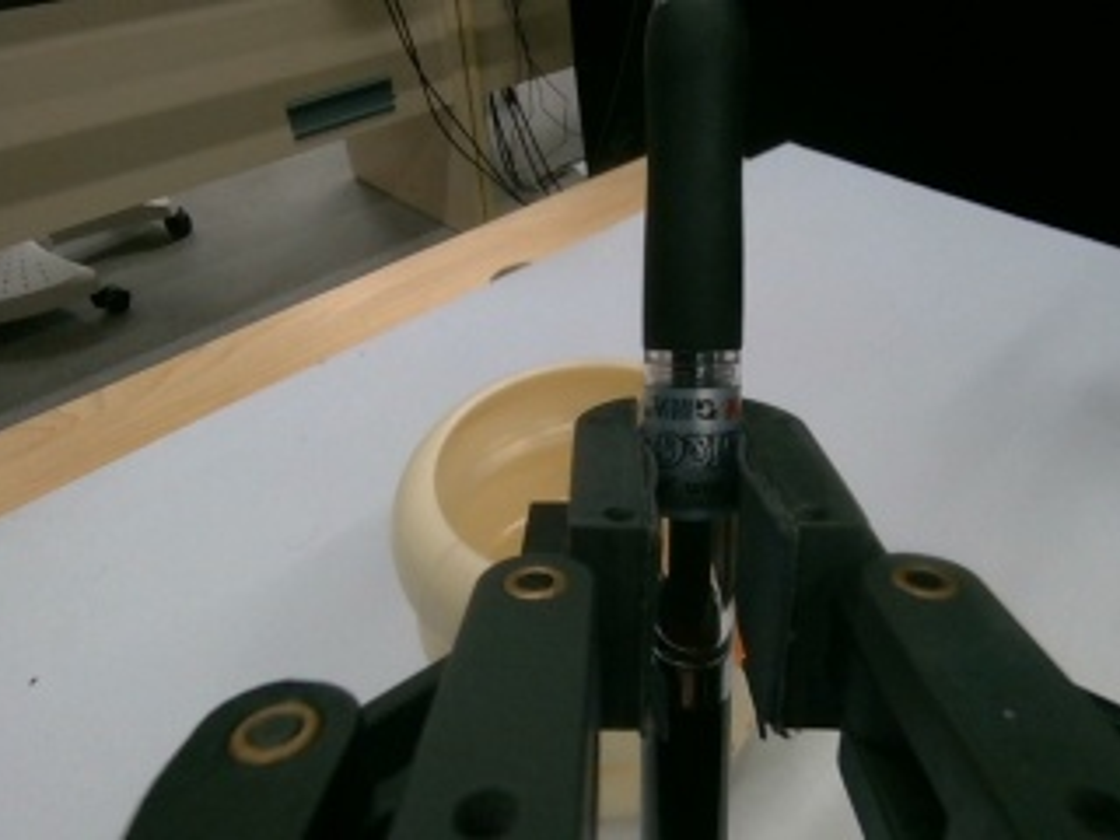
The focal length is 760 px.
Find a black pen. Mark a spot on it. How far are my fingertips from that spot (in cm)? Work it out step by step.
Where the fingertips would meet: pixel (668, 470), depth ≈ 11.4 cm
Black pen: pixel (701, 358), depth ≈ 9.1 cm
Forward = object depth - fingertip depth = 9.1 - 11.4 = -2.3 cm
Right of the fingertips ≈ 0.2 cm
Down from the fingertips ≈ -1.5 cm
Distance = √(forward² + right² + down²) = √((-2.3)² + 0.2² + (-1.5)²) = 2.8 cm
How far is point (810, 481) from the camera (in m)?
0.084
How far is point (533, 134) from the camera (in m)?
1.762
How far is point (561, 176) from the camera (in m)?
1.890
